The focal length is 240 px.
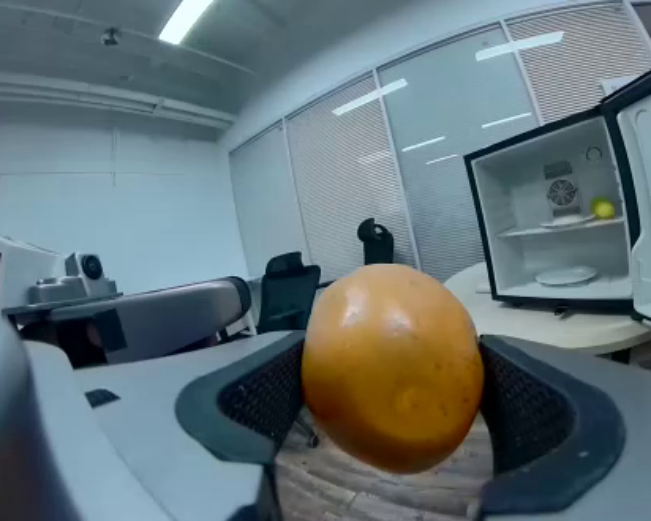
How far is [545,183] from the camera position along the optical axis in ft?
1.646

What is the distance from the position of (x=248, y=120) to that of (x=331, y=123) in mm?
1299

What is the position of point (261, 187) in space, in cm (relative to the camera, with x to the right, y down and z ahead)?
(-73.8, -79.9, 264.4)

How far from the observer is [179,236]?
8.430 ft

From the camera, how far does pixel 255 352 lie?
0.245 ft

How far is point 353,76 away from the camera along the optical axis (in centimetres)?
170.1

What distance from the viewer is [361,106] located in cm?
173.3

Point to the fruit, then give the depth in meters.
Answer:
(392,367), 0.065 meters

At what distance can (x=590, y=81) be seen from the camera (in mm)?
644

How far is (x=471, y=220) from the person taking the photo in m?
1.402

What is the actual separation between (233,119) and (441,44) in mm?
2587

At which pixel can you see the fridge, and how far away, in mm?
(564,174), 438 mm

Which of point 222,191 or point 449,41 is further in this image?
point 222,191

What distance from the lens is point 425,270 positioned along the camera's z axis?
1684 mm

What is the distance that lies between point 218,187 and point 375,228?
2255 mm

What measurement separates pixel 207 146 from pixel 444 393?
11.691 ft

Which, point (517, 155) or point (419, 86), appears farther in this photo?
point (419, 86)

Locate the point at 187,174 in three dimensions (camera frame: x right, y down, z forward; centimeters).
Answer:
(-168.9, -95.3, 268.3)

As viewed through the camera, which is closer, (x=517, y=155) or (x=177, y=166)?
(x=517, y=155)
